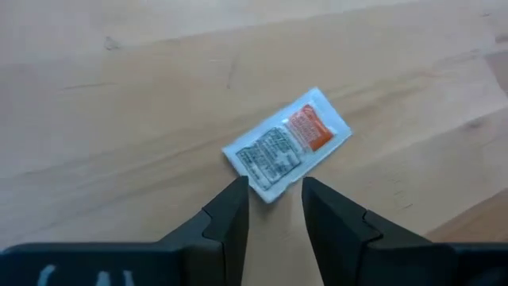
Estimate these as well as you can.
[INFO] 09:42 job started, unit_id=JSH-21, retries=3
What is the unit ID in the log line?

JSH-21

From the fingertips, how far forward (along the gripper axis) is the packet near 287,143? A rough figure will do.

2 centimeters

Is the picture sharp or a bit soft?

It is a bit soft, and the small print can't be read clearly.

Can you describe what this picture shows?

A small white packet with dark print and an orange-red patch lies on a light wooden surface, with two black gripper fingers just in front of it.

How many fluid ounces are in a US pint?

16 fluid ounces

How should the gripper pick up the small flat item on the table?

Close the fingers gently on its opposite edges, keeping low to the surface since it is thin.

